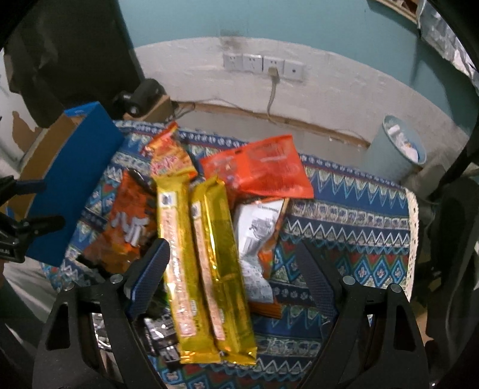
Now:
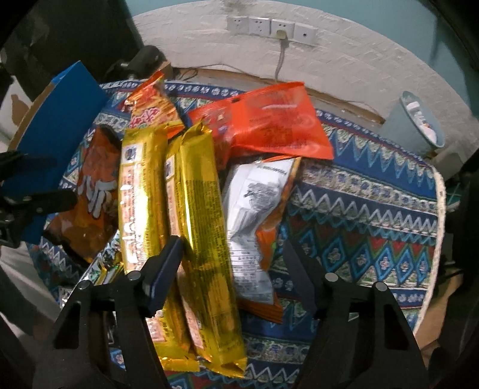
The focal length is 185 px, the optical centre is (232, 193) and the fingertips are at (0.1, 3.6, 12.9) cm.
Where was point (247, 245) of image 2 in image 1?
[252, 263]
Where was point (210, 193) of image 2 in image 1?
[226, 228]
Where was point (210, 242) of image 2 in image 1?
[228, 261]
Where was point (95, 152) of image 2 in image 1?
[127, 193]
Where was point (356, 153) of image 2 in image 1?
[334, 188]
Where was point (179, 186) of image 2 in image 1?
[206, 224]
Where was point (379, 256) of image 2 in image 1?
[356, 267]
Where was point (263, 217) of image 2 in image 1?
[262, 243]
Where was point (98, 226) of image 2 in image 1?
[135, 252]
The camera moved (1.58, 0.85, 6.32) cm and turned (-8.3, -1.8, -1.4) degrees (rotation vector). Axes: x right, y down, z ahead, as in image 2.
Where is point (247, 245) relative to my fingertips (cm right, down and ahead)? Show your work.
Match in image 1: (252, 263)
Lens distortion: too large to triangulate
Depth by eye ~ 13.2 cm
Right of the camera = (x - centre x) * depth / focal length = (247 - 232) * 13.2 / 185 = 1.1 cm
Down from the camera = (y - centre y) * depth / focal length = (245 - 193) * 13.2 / 185 = 3.7 cm
From the fingertips = (right, down, depth) - fingertips = (1.1, 3.7, 13.2) - (0.1, 3.6, 12.9) = (1.0, 0.1, 0.3) cm
Between the fingers? yes
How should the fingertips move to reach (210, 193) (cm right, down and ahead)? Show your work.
Match in image 1: (226, 228)
Lens distortion: small
With the camera's turn undone = (226, 228) rotated by (8.3, 1.8, 1.4) degrees = (231, 201)
Shift in x = 231 - 210 = 21 px
Pixels from centre = 231 - 232 = -1 px
Depth = (focal length * move right - pixels from centre * move ahead) / shift = (185 * 1.58 - (-1) * 6.32) / 21 = (292.3 - (-6.32)) / 21 = 298.62 / 21 = 14.2 cm
Right of the camera = (x - centre x) * depth / focal length = (210 - 232) * 14.2 / 185 = -1.7 cm
Down from the camera = (y - centre y) * depth / focal length = (193 - 193) * 14.2 / 185 = 0.0 cm
From the fingertips = (right, down, depth) - fingertips = (-1.7, 0.0, 14.2) - (0.1, 3.6, 12.9) = (-1.8, -3.6, 1.3) cm
Between the fingers? no
